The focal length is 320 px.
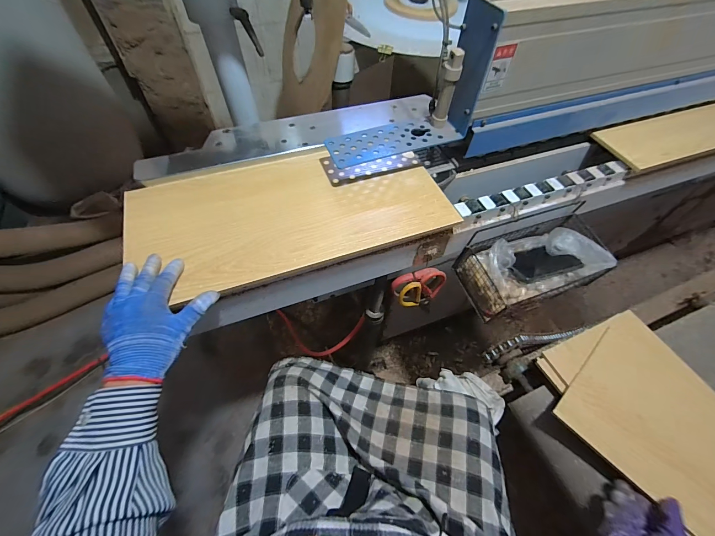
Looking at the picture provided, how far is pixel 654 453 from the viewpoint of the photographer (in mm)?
511

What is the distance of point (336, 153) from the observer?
0.519 m

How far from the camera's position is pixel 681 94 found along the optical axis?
0.754 metres

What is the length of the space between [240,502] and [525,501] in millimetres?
1111

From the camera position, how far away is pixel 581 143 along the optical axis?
69.6 centimetres

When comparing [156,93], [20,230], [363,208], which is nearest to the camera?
[363,208]

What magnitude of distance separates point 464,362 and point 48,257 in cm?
178.2

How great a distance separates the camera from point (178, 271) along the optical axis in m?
0.422

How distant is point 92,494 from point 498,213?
2.121 feet

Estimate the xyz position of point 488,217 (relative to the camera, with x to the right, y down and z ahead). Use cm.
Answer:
(23.0, -8.9, 55.9)

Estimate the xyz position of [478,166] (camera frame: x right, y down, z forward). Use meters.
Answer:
(0.232, -0.194, 0.612)

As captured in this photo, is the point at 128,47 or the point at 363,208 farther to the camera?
the point at 128,47

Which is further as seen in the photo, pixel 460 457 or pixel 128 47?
pixel 128 47

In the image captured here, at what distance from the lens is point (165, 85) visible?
5.247 ft

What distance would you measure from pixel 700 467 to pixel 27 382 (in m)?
1.904

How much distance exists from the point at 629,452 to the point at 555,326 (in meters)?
1.092

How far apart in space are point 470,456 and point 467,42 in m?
0.650

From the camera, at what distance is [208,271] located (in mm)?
443

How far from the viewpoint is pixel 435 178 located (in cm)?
58.2

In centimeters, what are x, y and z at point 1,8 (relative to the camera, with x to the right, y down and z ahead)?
(-114.5, -83.4, 102.5)

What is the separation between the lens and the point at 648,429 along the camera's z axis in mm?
526

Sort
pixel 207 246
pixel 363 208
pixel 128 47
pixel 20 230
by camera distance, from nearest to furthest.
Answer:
pixel 207 246 → pixel 363 208 → pixel 20 230 → pixel 128 47

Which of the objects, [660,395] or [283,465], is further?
[660,395]
